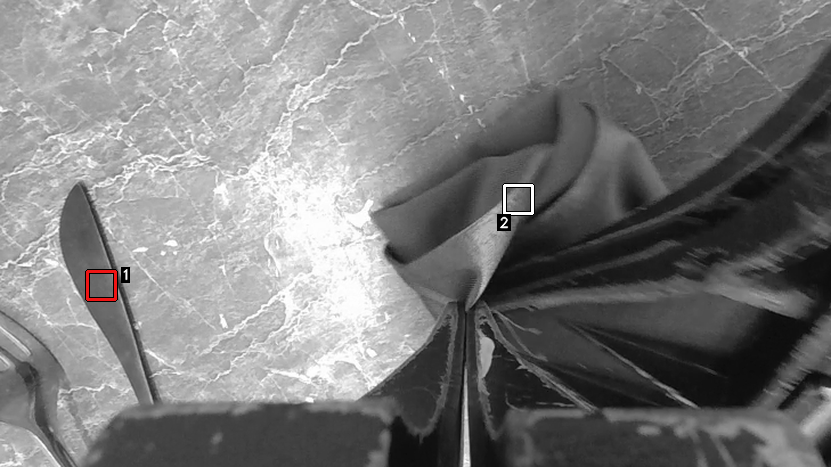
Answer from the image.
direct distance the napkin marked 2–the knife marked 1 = 14.6 centimetres
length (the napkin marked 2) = 8.4 centimetres
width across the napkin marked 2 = 4.2 centimetres
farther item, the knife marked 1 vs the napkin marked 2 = The knife
